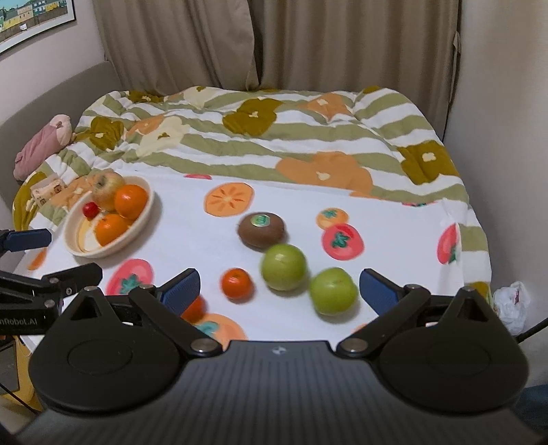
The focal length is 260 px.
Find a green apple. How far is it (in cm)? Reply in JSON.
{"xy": [284, 263], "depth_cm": 27.0}
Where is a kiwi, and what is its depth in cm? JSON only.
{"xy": [261, 229], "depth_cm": 32.2}
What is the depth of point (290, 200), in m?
0.407
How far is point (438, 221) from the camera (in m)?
0.332
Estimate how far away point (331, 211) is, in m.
0.384
